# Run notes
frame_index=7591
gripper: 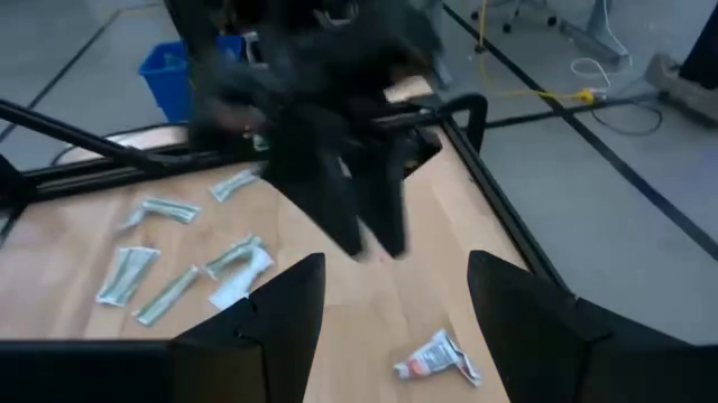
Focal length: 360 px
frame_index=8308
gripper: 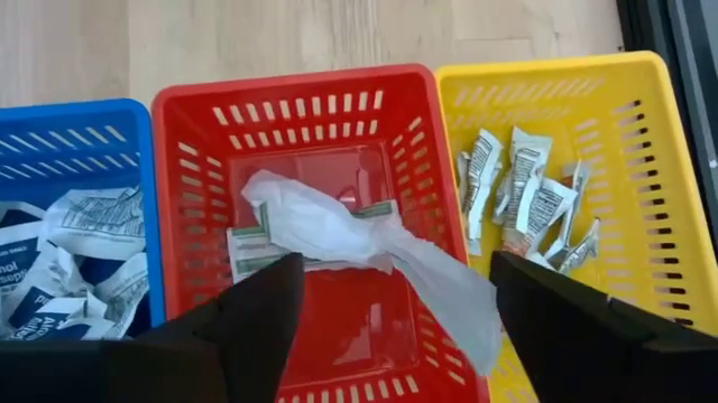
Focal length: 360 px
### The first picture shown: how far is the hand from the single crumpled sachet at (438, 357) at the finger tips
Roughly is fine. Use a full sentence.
Distance from the claw tips to the single crumpled sachet at (438, 357) is estimated at 30 centimetres.

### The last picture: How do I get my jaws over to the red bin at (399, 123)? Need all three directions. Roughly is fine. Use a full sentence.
Along the gripper's own axes, the red bin at (399, 123) is offset from the fingertips by 1 centimetre right, 3 centimetres up and 9 centimetres forward.

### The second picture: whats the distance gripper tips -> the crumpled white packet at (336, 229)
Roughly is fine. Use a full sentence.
The Euclidean distance from the gripper fingertips to the crumpled white packet at (336, 229) is 7 centimetres.

